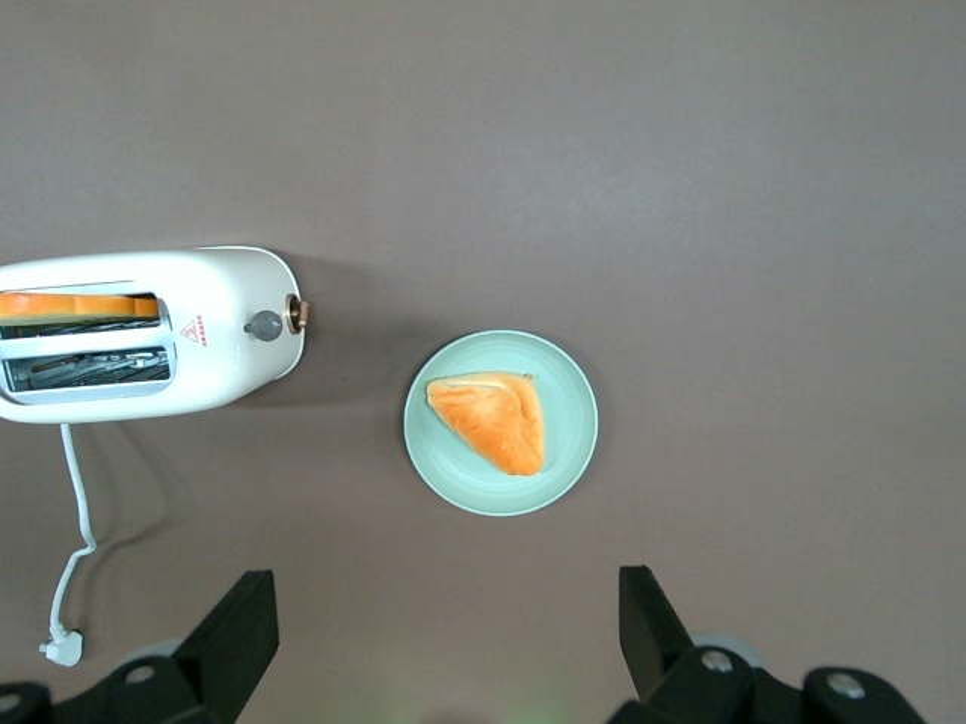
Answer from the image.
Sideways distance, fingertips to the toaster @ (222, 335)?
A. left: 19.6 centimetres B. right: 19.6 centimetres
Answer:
A.
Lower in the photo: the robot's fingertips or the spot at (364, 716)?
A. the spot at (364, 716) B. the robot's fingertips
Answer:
A.
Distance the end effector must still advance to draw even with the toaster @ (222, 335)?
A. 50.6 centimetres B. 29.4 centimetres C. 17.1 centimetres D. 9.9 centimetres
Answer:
B.
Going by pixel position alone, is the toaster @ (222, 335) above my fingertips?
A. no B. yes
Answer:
B.
